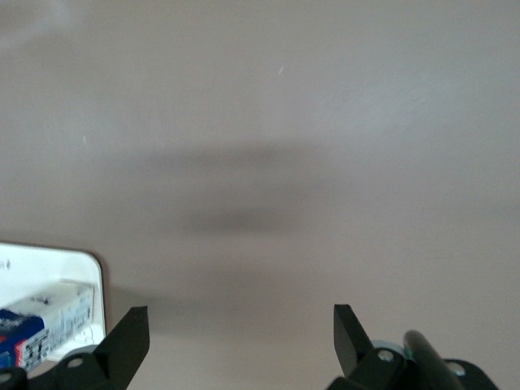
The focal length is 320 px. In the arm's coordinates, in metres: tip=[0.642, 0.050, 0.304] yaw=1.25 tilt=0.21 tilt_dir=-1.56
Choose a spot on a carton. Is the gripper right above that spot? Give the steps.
Carton: at (32, 325)
Going straight down, the gripper lands at: (293, 199)
Gap right in the picture ≈ -0.343 m
Gap up in the picture ≈ -0.158 m
Picture right, in the arm's axes = (cos(yaw), sin(yaw)) = (cos(1.25), sin(1.25)) = (0.315, 0.949)
Picture up, in the arm's axes = (-sin(yaw), cos(yaw)) = (-0.949, 0.315)
Move = gap right × picture right + gap up × picture up = -0.343 × (0.315, 0.949) + (-0.158) × (-0.949, 0.315) = (0.042, -0.375) m
Goal = tip + move = (0.642, 0.050) + (0.042, -0.375) = (0.684, -0.325) m
Length of the move = √(0.042² + (-0.375)²) = 0.377 m
Lined up (within 0.02 m)? 0.377 ≥ 0.02, so no
